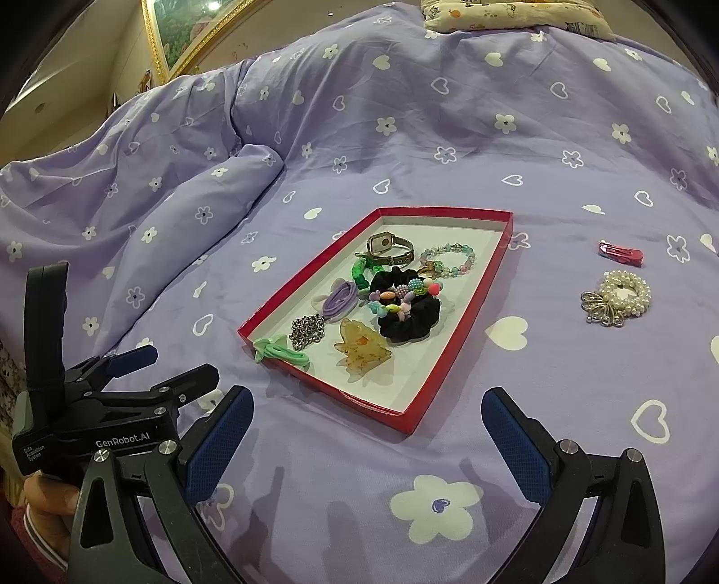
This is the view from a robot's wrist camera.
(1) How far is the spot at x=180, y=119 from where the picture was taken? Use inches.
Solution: Approx. 22.6 inches.
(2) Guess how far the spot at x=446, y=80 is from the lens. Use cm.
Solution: Approx. 37.9 centimeters.
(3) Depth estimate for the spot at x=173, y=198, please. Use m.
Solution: Approx. 0.525 meters.
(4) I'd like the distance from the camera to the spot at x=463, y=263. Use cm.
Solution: Approx. 29.1 centimeters.
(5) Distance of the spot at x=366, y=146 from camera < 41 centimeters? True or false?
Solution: False.
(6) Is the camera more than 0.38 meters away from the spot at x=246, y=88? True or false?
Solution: True.
